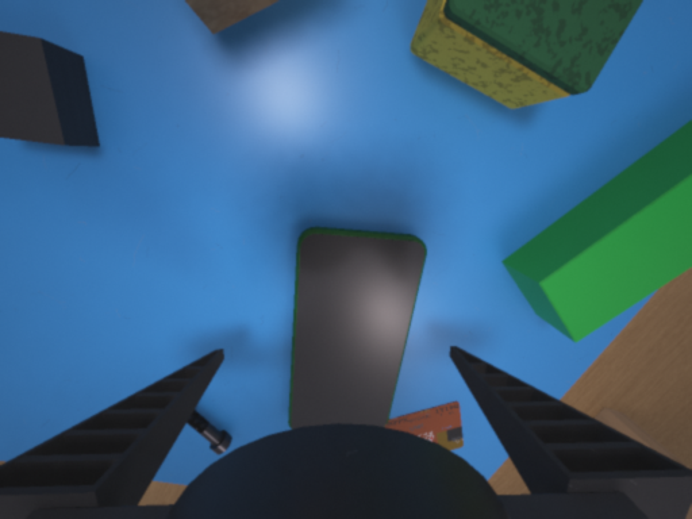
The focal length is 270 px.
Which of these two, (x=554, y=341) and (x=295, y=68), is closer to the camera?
(x=295, y=68)

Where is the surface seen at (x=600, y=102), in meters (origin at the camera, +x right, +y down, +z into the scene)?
(0.126, -0.078, 0.133)

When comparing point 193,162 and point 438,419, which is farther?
point 438,419

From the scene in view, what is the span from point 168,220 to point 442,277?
15.0 cm

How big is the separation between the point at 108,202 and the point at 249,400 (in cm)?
14.0

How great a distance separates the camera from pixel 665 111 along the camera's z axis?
0.453ft

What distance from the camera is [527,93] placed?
0.357ft

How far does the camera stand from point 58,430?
0.17 metres

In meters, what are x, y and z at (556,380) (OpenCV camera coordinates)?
(0.159, 0.092, 0.203)

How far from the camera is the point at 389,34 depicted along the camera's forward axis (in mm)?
113

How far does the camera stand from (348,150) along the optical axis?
12.8cm

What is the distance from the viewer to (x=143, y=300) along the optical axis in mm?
145

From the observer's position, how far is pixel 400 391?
19.0 centimetres

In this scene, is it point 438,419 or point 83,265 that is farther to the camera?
point 438,419

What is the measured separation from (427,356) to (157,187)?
183 millimetres

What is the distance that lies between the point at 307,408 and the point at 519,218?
17.4 centimetres

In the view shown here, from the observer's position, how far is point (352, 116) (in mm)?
123
